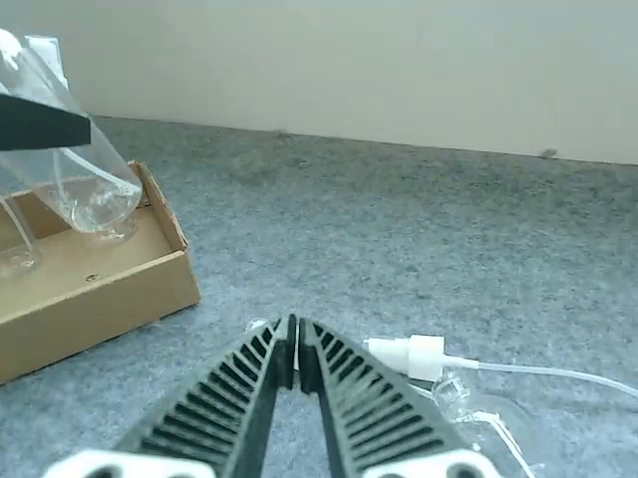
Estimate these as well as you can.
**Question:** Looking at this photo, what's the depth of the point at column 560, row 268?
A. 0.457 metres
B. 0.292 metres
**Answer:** B. 0.292 metres

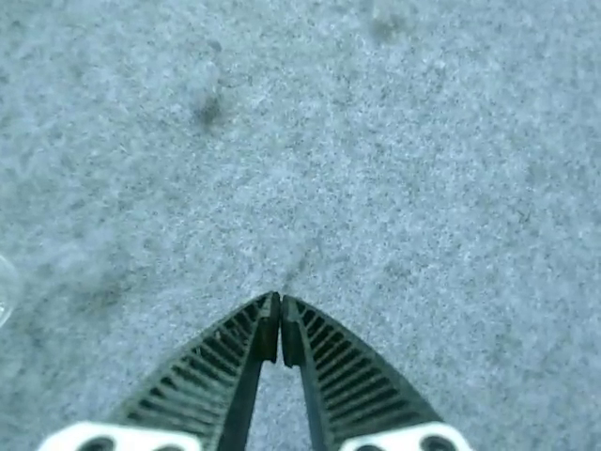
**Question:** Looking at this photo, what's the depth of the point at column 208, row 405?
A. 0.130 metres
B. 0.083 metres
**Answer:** B. 0.083 metres

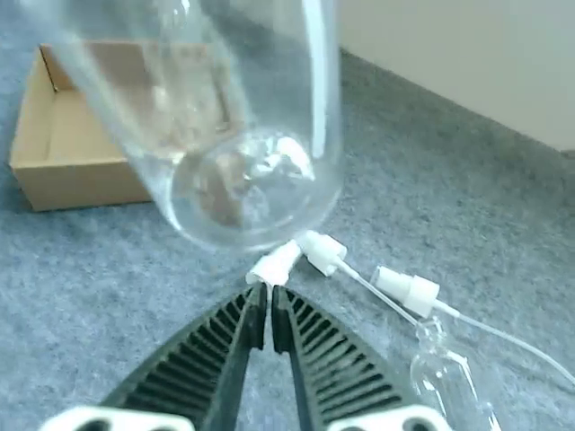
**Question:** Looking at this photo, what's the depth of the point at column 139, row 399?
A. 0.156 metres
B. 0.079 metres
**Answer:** B. 0.079 metres

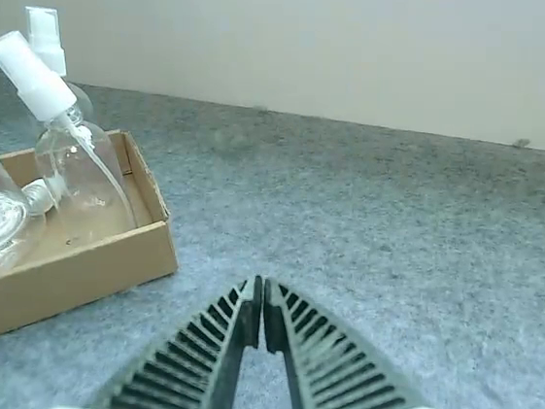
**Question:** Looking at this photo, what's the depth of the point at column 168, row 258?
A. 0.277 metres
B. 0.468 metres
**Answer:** A. 0.277 metres

